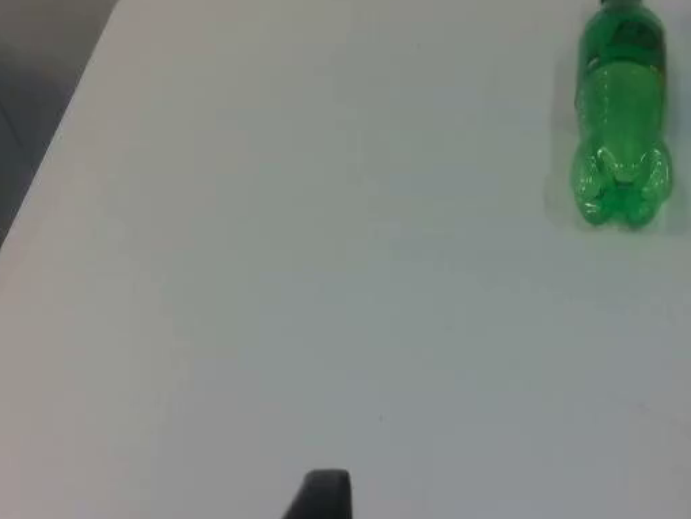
The camera sees pixel x=79, y=169 at a depth of 613 mm.
When pixel x=307, y=266 and pixel x=485, y=515 are compared by distance to the camera, the closer is pixel x=485, y=515.
The depth gap between pixel x=401, y=344 and the farther pixel x=86, y=235 is 86 mm.
